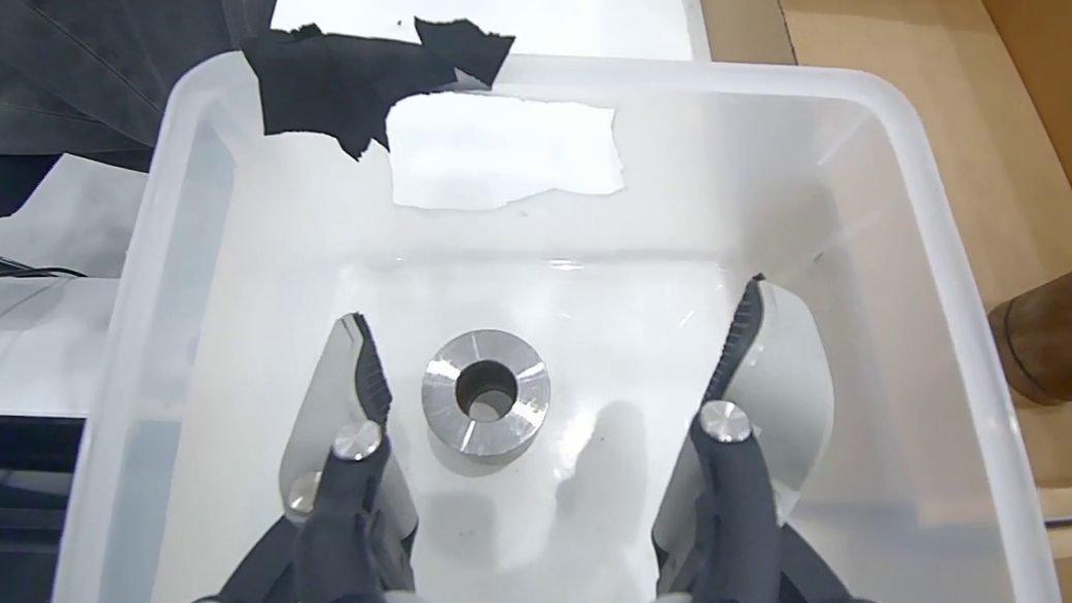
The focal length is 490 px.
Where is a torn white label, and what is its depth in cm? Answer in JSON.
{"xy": [465, 152], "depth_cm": 15.5}
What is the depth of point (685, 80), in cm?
13.3
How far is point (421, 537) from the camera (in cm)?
17.7
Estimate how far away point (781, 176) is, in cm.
16.8
